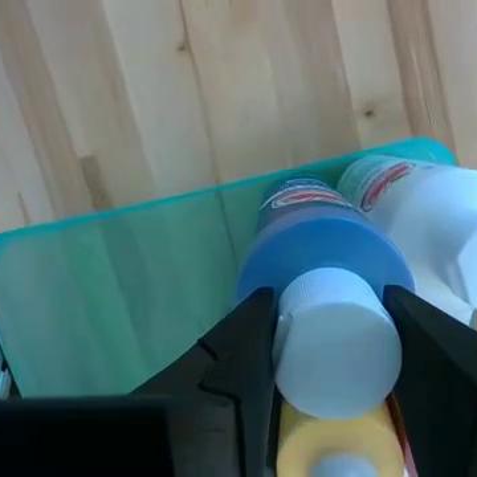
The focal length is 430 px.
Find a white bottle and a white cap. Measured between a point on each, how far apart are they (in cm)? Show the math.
White bottle: at (448, 211), depth ≈ 13.6 cm
White cap: at (335, 346), depth ≈ 8.8 cm
Difference in the image plane ≈ 5.0 cm
Depth difference = 13.6 - 8.8 = 4.8 cm
Straight-line distance = sqrt(difference in the image plane^2 + depth difference^2) = sqrt(5.0^2 + 4.8^2) = 6.9 cm
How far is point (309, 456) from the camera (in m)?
0.159
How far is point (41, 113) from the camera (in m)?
0.269
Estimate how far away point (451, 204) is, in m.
0.138
